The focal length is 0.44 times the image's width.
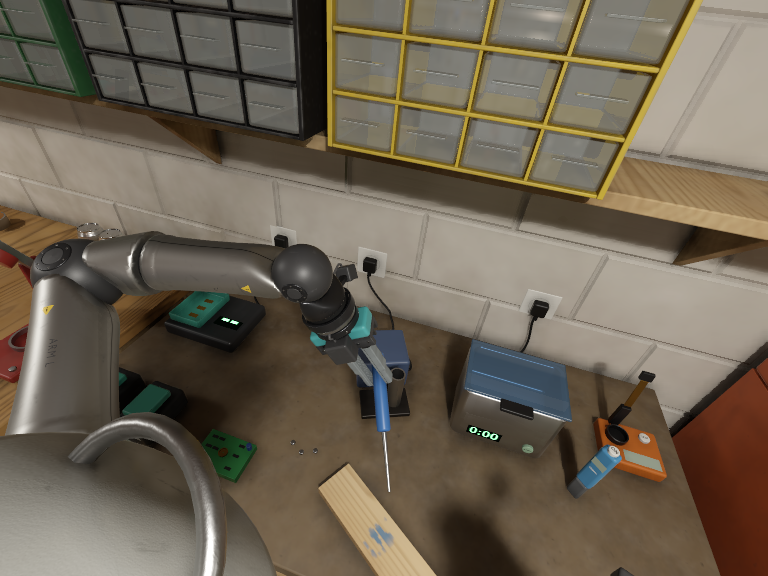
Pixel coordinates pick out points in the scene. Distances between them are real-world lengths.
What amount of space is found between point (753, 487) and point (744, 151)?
649 millimetres

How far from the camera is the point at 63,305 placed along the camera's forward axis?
367 millimetres

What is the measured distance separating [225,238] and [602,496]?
1155 mm

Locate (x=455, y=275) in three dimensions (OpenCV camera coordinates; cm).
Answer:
(18.6, -3.2, 92.2)

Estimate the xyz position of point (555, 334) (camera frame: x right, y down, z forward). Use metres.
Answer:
(0.451, 0.122, 0.932)

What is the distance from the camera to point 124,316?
957 millimetres

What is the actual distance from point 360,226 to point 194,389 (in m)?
0.550

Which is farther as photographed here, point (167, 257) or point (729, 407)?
point (729, 407)

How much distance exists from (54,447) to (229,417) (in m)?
0.718

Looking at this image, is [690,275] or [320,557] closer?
[320,557]

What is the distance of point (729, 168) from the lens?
0.626m

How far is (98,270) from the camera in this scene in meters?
0.396

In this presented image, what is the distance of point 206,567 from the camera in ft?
0.286

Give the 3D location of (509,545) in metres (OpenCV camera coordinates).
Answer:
(0.220, 0.451, 0.622)

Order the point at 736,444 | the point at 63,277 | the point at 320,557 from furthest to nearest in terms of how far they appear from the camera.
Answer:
the point at 736,444
the point at 320,557
the point at 63,277

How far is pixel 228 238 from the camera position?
109.1 cm

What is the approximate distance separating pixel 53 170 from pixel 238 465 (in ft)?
3.877

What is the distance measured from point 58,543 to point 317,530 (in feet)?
2.099

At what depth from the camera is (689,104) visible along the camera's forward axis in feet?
1.944

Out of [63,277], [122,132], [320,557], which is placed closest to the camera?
[63,277]

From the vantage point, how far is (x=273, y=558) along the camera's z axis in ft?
1.894

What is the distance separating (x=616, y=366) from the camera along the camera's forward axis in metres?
0.932

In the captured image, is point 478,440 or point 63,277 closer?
point 63,277
